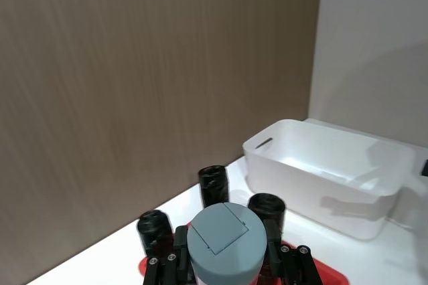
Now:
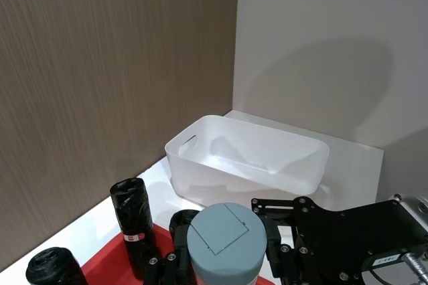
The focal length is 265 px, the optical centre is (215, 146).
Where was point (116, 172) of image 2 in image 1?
[198, 166]
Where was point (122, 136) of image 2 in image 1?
[206, 134]
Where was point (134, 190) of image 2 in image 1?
[217, 174]
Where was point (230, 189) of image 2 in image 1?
[304, 187]
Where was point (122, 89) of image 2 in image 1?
[208, 93]
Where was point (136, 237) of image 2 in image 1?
hidden
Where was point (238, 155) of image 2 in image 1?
[313, 159]
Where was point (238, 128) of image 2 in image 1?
[314, 132]
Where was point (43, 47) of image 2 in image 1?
[153, 57]
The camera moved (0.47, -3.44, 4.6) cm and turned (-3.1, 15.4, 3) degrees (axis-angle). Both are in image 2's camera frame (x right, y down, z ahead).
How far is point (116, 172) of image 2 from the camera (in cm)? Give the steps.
In image 1: (198, 166)
Lens distortion: small
With the camera's turn undone = (198, 166) rotated by (3.1, -15.4, -3) degrees = (124, 155)
Shift in y = 155 − 172 = -17 px
Pixels from centre = 155 − 146 = 9 px
Depth = (focal length × move down − pixels from centre × move ahead) ÷ shift = (265 × (-3.44) − 9 × 4.6) ÷ (-17) = (-911.6 − 41.4) ÷ (-17) = -953 ÷ (-17) = 56.1 cm
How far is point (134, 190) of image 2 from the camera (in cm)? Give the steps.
In image 1: (217, 174)
Lens distortion: small
With the camera's turn undone = (217, 174) rotated by (3.1, -15.4, -3) degrees = (145, 162)
Shift in y = 162 − 190 = -28 px
Pixels from centre = 162 − 146 = 16 px
Depth = (focal length × move down − pixels from centre × move ahead) ÷ shift = (265 × (-3.44) − 16 × 4.6) ÷ (-28) = (-911.6 − 73.6) ÷ (-28) = -985.2 ÷ (-28) = 35.2 cm
